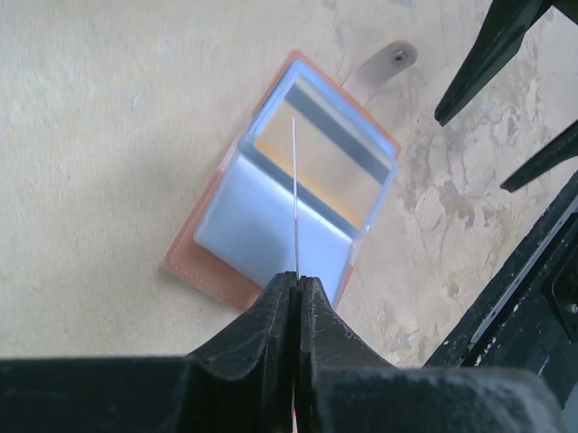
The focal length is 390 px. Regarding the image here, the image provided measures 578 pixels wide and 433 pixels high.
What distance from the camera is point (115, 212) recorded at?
0.190 meters

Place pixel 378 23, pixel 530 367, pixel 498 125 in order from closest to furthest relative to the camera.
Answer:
1. pixel 378 23
2. pixel 530 367
3. pixel 498 125

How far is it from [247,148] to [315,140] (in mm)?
44

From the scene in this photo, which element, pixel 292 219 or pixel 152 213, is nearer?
pixel 152 213

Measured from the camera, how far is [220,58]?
0.740ft

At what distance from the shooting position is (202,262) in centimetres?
20.3

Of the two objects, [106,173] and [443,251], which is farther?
[443,251]

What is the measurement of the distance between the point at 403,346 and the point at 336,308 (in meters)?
0.067

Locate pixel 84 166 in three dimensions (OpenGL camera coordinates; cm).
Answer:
(-9.4, 2.3, -18.6)

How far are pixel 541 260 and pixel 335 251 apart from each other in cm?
25.5

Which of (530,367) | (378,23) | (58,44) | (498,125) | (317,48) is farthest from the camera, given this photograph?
(498,125)

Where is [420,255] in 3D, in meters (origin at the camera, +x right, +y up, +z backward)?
(0.099, -0.030, -0.286)

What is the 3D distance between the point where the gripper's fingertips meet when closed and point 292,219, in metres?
0.078

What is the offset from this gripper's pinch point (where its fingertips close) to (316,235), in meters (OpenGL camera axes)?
(0.012, 0.014, -0.080)

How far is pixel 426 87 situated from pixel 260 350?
0.957ft

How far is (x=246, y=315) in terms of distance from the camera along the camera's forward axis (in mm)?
100

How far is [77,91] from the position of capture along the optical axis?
18.8 cm

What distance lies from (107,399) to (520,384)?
3.4 cm

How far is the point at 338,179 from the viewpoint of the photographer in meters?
0.240

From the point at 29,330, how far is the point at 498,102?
0.398 metres

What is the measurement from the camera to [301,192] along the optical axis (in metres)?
0.226

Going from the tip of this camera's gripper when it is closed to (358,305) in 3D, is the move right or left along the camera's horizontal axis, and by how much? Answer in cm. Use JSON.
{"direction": "right", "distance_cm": 4.2}

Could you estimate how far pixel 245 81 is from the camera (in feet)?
0.759

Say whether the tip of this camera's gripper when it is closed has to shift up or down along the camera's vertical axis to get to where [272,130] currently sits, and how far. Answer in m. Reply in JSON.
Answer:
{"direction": "up", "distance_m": 0.073}

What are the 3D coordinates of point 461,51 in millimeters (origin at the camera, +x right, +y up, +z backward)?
(155, 149, -339)

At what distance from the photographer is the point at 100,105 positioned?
0.192 meters

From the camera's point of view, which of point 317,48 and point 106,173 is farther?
point 317,48
